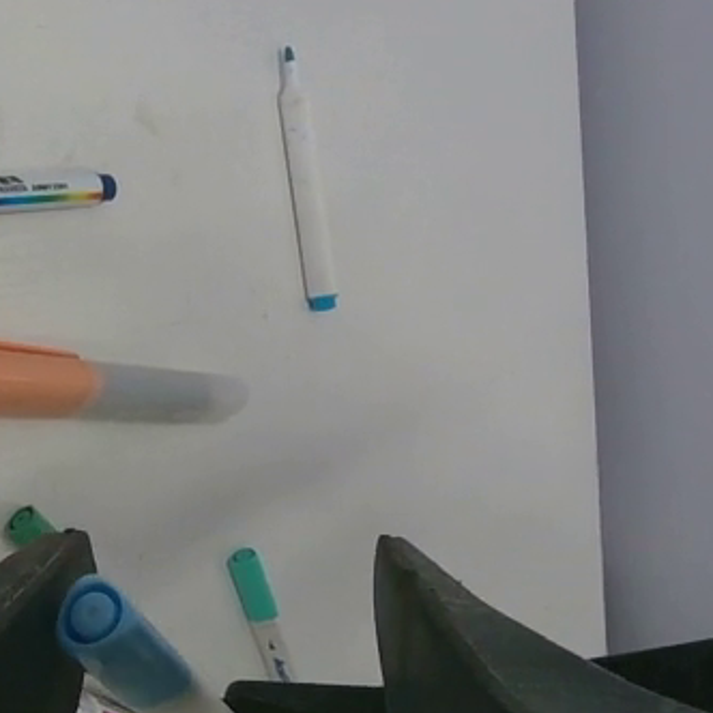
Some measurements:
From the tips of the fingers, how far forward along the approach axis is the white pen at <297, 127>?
About 0.255 m along the axis.

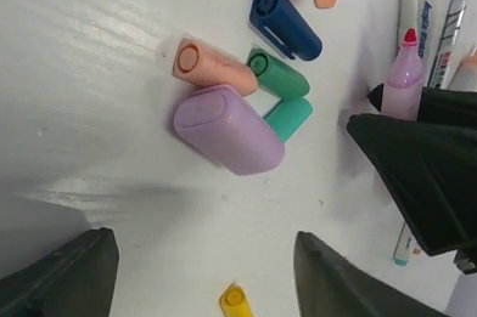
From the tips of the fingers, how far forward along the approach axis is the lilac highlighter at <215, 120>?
About 0.025 m along the axis.

